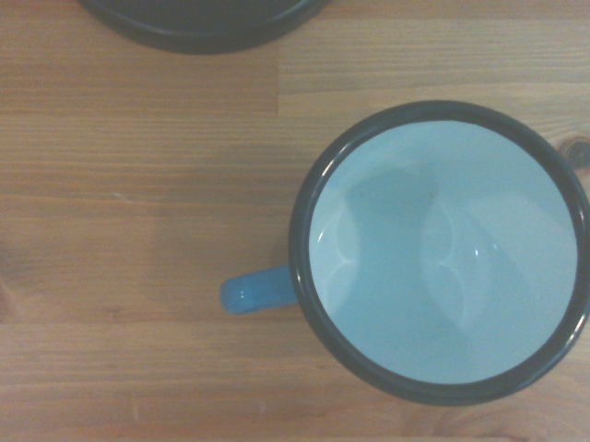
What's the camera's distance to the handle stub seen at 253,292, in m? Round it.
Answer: Roughly 0.19 m.
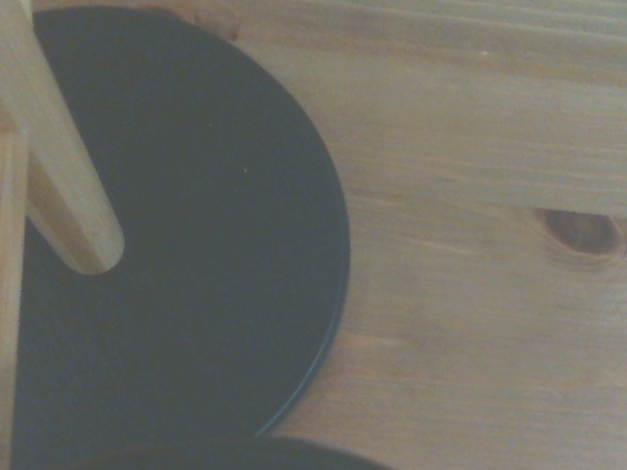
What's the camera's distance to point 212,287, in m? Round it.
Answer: Roughly 0.29 m.
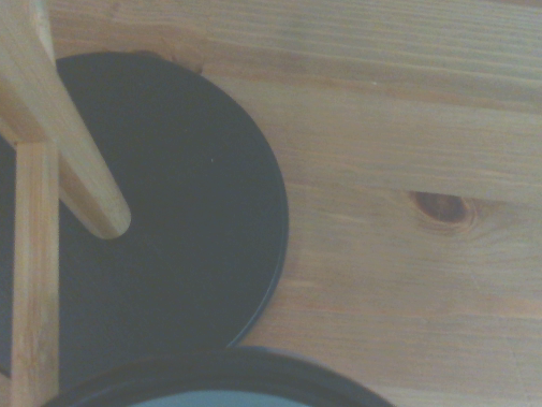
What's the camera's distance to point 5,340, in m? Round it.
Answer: Roughly 0.27 m.
